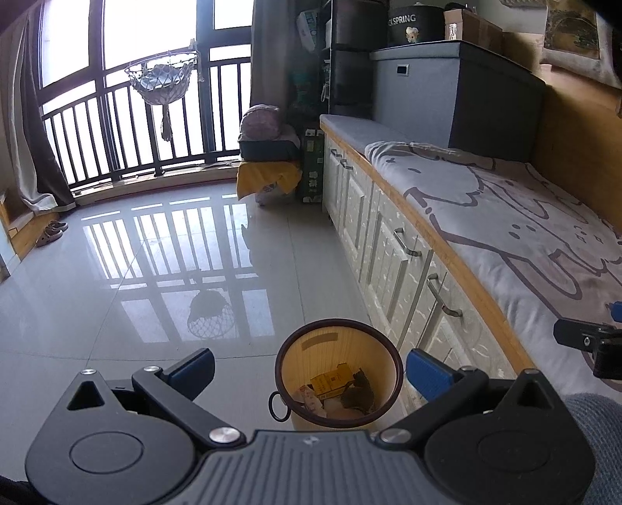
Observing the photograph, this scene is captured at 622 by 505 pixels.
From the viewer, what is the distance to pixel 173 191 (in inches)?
75.36

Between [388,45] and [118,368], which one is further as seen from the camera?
[388,45]

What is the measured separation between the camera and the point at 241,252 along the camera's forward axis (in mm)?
1296

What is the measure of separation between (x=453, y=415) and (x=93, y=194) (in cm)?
266.1

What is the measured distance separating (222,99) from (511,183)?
1.899 metres

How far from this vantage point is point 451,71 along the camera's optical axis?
565mm

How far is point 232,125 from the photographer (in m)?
1.834

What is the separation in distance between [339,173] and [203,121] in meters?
1.299

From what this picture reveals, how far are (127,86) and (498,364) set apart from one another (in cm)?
248.2

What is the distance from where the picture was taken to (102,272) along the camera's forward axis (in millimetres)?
1178

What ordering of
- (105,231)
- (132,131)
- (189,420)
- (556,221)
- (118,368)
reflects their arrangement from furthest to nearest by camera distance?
(132,131) → (105,231) → (118,368) → (556,221) → (189,420)

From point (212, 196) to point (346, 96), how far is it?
1076mm

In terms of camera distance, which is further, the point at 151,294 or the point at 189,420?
the point at 151,294

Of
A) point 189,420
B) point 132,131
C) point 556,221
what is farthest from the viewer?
point 132,131

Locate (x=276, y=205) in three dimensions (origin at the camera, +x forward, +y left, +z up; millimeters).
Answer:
(1665, 198, 460)

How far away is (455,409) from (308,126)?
1689mm

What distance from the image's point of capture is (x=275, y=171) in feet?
4.795

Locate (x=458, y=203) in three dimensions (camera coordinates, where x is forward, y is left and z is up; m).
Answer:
(0.440, -0.254, 0.138)

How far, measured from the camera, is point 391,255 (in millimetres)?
702

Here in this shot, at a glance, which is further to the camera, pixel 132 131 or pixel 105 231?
pixel 132 131

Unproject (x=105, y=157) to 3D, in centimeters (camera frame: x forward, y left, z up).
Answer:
(175.5, 165.5, 102.2)

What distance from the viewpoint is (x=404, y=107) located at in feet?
2.907

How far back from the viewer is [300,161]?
1.508 metres
